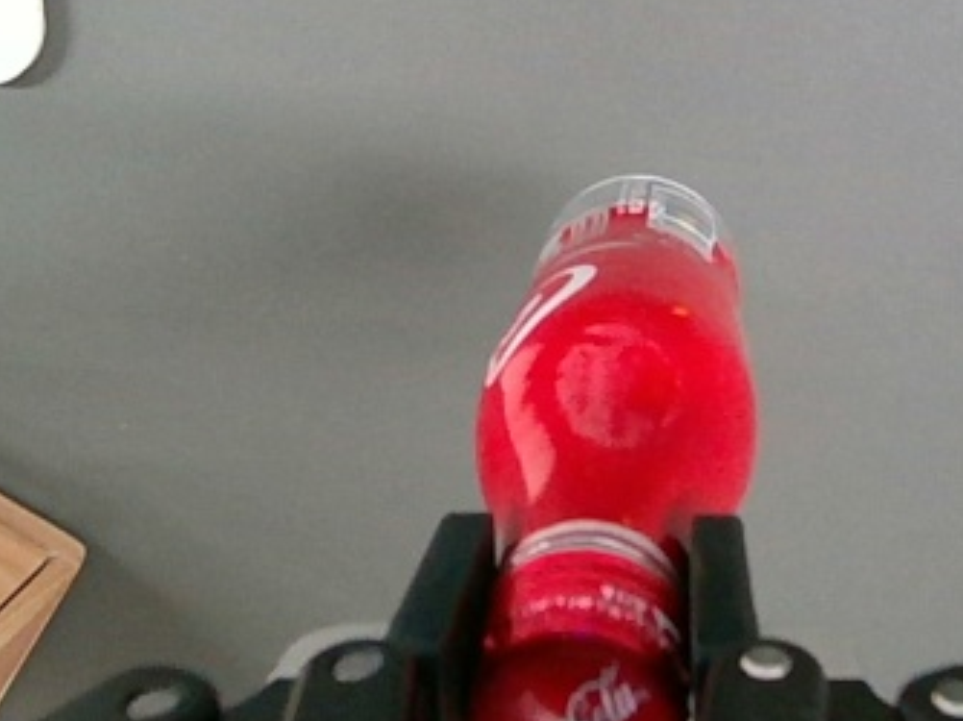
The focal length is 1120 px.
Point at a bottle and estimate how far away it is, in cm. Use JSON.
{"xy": [615, 405], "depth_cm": 17.0}
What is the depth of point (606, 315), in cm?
18.4
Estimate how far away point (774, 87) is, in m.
0.550
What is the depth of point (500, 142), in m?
0.566
